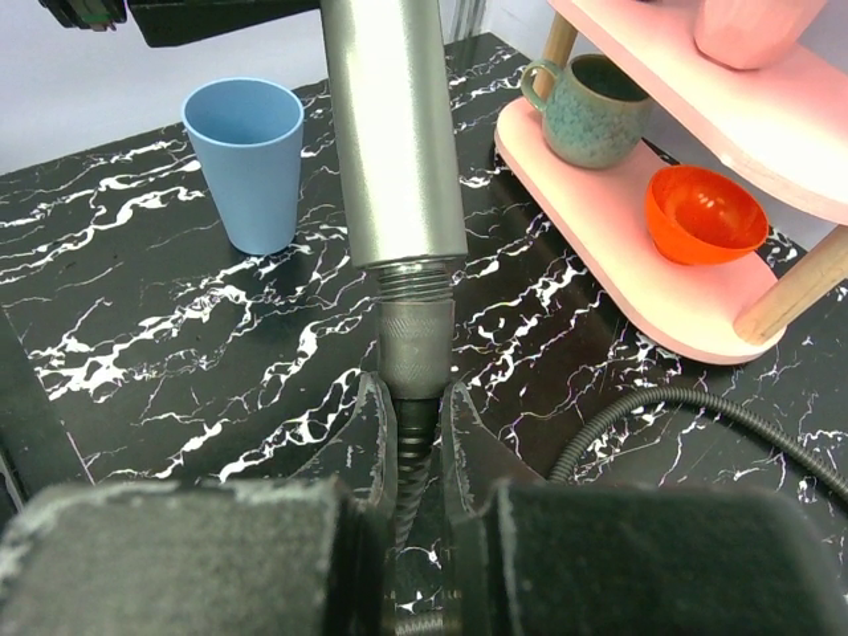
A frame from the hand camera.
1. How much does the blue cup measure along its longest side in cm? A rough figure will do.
14 centimeters
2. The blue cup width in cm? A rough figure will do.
8 centimeters
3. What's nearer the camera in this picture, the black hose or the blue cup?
the blue cup
